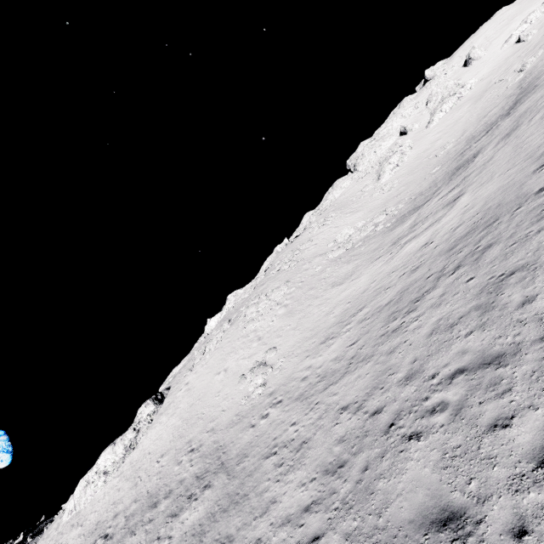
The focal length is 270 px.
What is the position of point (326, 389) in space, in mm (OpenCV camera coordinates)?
(2768, 5944, 13734)

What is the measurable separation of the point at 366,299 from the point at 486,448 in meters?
13.4

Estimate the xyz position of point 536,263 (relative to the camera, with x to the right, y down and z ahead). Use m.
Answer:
(8.83, -0.27, 9.07)

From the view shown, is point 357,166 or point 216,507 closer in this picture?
point 216,507

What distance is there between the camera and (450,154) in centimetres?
3531

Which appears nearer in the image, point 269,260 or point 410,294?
point 410,294

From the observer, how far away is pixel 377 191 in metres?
44.1

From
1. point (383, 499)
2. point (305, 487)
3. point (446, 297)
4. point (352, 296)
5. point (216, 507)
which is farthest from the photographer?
point (352, 296)

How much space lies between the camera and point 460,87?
49844mm

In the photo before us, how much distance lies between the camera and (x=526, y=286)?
8664mm

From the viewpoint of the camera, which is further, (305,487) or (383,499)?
(305,487)

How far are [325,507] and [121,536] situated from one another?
17354 mm

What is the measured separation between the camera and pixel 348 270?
2659cm

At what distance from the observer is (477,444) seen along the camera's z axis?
6.14 m

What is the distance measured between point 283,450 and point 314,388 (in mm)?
3501

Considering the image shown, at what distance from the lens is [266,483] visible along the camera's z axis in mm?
11484

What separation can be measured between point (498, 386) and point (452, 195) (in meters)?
19.5

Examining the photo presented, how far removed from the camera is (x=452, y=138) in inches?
1586

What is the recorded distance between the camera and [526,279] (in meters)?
8.88

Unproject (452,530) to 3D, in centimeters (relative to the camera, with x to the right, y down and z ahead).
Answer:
(349, 501, 526)

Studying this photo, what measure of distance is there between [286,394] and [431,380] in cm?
1012

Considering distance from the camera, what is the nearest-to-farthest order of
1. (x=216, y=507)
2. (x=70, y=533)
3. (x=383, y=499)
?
(x=383, y=499) → (x=216, y=507) → (x=70, y=533)

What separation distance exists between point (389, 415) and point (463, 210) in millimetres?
15028
